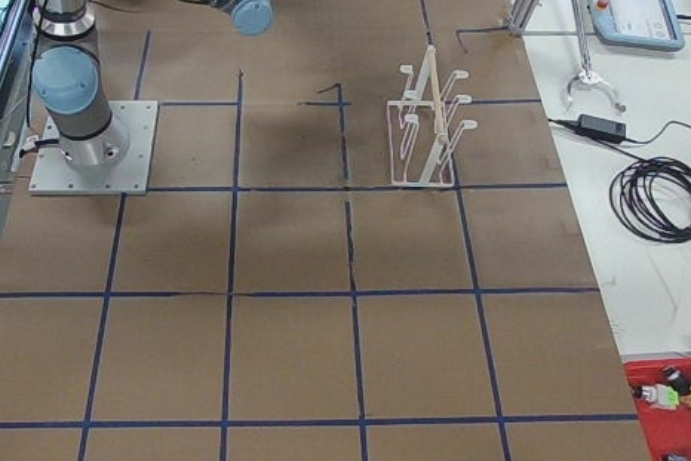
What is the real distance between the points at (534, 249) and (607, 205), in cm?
28.3
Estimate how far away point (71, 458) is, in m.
0.918
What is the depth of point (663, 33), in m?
1.461
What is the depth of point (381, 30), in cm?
141.7
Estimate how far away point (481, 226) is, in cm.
113.0
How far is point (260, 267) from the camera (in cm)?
109.0
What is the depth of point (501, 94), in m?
1.303
